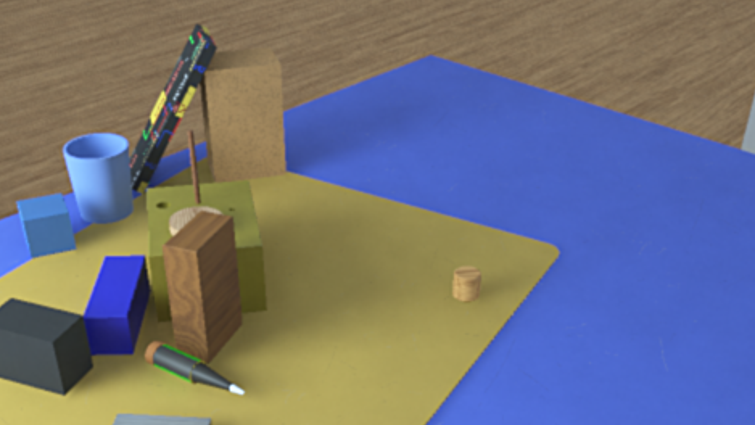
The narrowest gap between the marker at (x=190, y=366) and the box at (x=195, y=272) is 0.5cm.
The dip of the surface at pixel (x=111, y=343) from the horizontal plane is 90 deg.
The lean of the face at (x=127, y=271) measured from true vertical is 90 deg.
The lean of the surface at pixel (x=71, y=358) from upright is 0 deg.
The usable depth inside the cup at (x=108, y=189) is 6.6cm.
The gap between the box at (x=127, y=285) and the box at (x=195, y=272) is 3.4cm.
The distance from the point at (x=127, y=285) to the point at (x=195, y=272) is 9.5cm.
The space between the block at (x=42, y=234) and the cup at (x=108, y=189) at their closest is 1.9cm.
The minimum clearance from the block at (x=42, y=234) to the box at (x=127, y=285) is 8.4cm.
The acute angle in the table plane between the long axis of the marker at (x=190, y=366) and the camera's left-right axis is 33 deg.
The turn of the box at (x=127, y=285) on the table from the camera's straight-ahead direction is 3 deg.
